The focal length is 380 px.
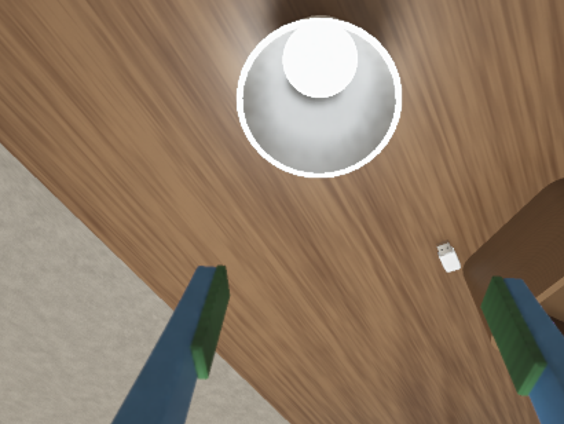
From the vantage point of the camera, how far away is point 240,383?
80.23 inches

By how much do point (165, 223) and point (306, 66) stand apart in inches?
8.10

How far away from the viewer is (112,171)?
0.352 m

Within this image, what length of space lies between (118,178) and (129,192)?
1.6cm

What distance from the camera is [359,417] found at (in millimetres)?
569

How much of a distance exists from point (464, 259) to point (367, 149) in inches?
8.81

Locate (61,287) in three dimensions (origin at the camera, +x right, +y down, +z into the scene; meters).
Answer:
(-0.935, 0.314, 1.707)

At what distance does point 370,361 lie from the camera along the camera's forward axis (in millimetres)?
486

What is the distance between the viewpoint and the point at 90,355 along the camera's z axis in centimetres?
199.9

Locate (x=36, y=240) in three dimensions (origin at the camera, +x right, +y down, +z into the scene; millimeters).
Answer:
(-949, 104, 1554)

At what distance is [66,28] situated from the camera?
0.923 ft

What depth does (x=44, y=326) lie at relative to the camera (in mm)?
1886

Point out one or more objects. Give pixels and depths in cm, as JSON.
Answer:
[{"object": "cup", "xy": [319, 97], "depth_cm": 28.8}, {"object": "plug", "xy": [447, 256], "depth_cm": 36.3}]

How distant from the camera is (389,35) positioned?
0.855 feet
